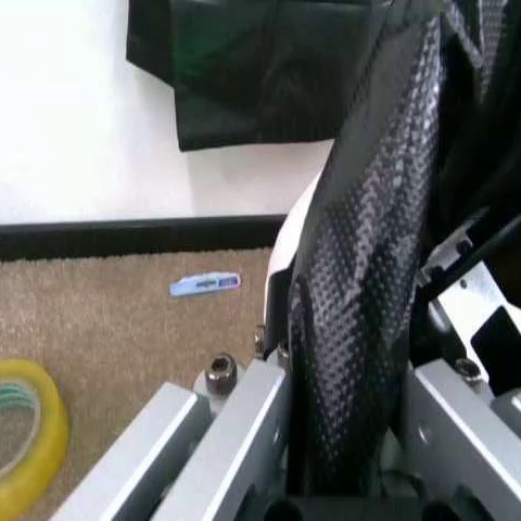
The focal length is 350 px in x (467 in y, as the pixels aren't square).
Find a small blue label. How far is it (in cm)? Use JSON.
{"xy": [205, 286], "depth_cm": 55.5}
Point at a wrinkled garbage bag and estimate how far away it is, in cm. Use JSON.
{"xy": [367, 292], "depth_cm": 7.7}
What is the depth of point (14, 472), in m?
0.343
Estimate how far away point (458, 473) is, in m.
0.071
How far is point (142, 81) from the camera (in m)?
0.415
